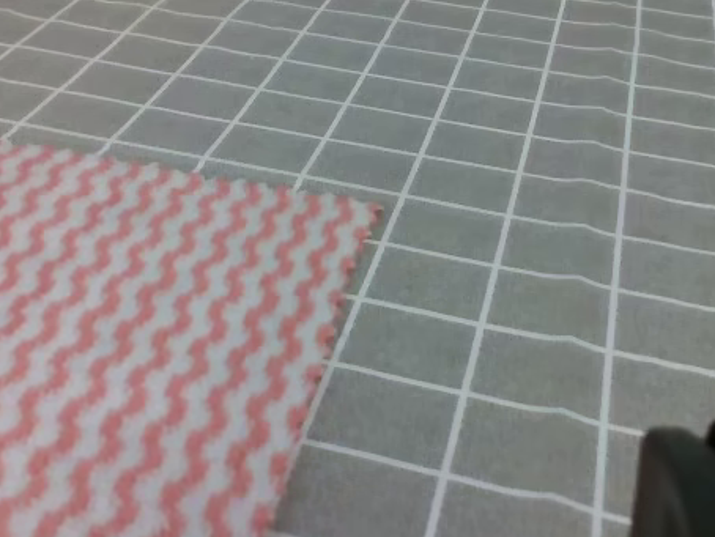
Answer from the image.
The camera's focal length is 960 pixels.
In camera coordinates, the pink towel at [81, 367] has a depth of 32.8 centimetres.
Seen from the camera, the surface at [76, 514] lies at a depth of 27.8 centimetres.
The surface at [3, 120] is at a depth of 46.7 centimetres.
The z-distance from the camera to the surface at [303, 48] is 55.8 centimetres.
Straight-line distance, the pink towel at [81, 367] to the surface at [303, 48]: 28.8 centimetres.
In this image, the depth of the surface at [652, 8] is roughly 63.5 centimetres.
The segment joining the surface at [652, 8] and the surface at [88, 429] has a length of 48.4 centimetres.
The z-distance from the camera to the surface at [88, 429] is 30.5 centimetres.
